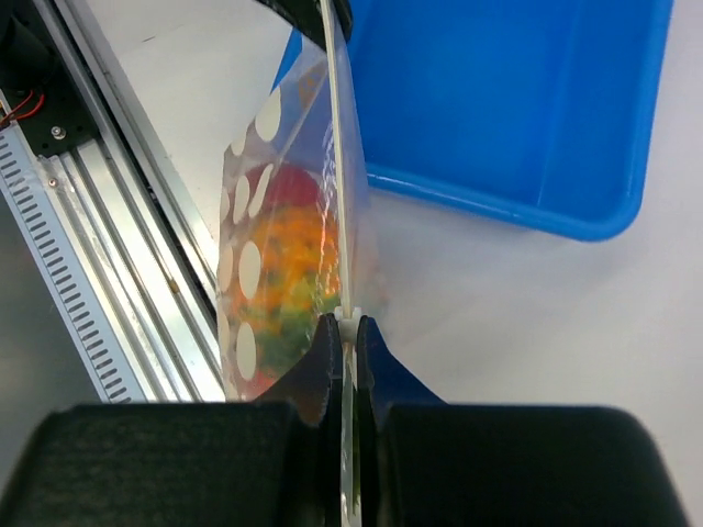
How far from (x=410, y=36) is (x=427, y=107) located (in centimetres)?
8.8

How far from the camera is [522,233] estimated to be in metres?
0.463

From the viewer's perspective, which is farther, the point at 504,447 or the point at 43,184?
the point at 43,184

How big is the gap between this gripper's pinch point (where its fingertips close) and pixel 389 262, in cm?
30.9

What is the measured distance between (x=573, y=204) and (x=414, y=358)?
21.4 centimetres

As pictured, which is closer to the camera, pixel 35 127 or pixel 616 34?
pixel 616 34

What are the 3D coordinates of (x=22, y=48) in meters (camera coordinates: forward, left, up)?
(0.419, 0.328, 0.216)

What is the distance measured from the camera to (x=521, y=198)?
1.520 feet

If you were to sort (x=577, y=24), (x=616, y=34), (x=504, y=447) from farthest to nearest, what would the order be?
(x=577, y=24), (x=616, y=34), (x=504, y=447)

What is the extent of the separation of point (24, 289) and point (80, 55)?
0.876 feet

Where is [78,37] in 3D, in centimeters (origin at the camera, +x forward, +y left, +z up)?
(48.1, 31.4, 26.0)

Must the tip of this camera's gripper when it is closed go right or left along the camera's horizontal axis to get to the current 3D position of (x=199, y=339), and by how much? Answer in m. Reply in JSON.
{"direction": "left", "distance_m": 0.158}

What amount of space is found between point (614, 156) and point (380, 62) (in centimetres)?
26.5

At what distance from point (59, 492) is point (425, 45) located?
1.771ft

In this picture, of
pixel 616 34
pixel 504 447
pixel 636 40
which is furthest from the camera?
pixel 616 34

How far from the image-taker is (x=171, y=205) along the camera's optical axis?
458mm

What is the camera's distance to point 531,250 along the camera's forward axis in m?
0.461

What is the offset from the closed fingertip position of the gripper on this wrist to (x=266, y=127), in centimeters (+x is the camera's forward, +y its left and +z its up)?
(7.3, 4.5, 9.2)

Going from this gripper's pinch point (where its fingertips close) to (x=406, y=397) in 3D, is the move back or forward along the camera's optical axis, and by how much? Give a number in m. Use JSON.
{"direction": "back", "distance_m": 0.070}

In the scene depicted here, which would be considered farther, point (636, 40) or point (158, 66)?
point (158, 66)

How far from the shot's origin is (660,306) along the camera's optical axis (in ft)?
1.498

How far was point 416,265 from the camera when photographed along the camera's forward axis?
0.455 m

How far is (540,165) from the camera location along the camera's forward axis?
1.538 feet

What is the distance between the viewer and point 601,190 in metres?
0.369

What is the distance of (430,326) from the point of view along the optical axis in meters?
0.447

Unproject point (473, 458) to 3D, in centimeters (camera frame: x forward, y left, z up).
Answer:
(3.1, -0.9, -1.4)

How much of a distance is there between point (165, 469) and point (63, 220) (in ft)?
1.699
